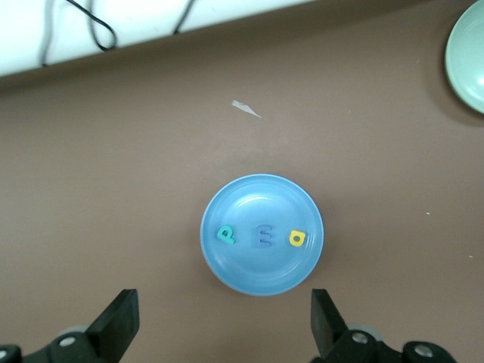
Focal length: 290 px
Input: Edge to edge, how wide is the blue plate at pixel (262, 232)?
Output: Around 19.8 cm
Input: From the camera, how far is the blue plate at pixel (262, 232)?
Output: Around 49.0 cm
